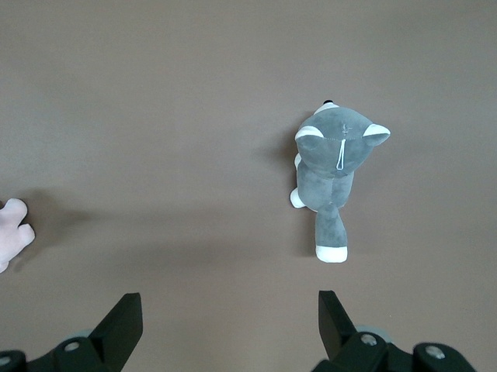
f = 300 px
How far ahead along the tool axis is the husky plush at pixel x=335, y=139 from the TCP?
(A) 11.4 inches
(B) 7.2 inches
A

Tell me the sideways offset of the husky plush at pixel x=335, y=139 relative to the end effector.
(A) left: 5.5 inches
(B) right: 5.5 inches
B

Figure out if the end effector must move up or down in its own image frame to point at the husky plush at pixel x=335, y=139.
(A) down
(B) up
B

